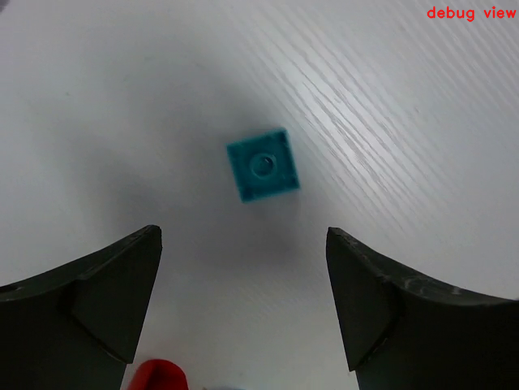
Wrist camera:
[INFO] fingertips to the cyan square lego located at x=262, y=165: 49 millimetres
